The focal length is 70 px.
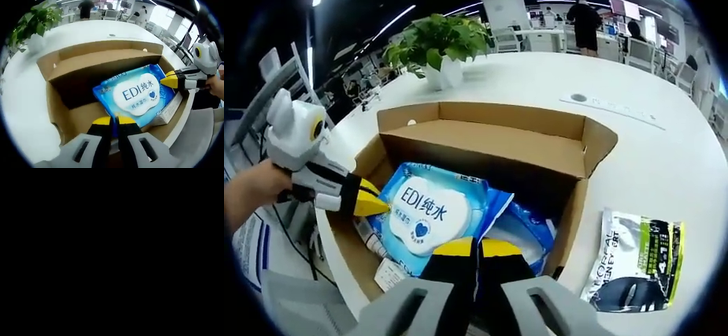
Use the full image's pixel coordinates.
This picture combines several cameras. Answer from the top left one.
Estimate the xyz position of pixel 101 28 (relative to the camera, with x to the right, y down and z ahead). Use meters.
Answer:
(-0.101, -0.414, 0.440)

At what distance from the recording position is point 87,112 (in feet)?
0.479

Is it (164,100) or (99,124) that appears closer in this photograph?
(99,124)

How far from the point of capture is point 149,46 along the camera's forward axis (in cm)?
22.5

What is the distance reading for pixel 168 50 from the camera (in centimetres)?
51.0

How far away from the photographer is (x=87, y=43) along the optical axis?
0.680 ft

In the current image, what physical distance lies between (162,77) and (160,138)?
13.8 cm

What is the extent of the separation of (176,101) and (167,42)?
8.416 feet

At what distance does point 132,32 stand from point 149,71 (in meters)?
0.563

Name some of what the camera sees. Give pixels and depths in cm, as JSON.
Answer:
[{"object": "open shoe box", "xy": [56, 105], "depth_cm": 7.9}, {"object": "wipes pack", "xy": [135, 95], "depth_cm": 13.2}]

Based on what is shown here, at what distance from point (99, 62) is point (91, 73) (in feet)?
0.072

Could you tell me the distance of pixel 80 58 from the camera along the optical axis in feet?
0.543

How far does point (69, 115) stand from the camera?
0.387 feet

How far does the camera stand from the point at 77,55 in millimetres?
210

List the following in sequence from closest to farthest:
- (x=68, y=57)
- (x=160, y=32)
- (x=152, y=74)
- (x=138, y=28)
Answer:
(x=152, y=74) < (x=68, y=57) < (x=138, y=28) < (x=160, y=32)

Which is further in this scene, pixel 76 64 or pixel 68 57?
pixel 68 57

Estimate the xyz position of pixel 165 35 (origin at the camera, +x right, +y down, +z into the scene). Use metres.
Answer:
(3.048, -2.852, 2.868)

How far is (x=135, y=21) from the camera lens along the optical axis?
2408 mm
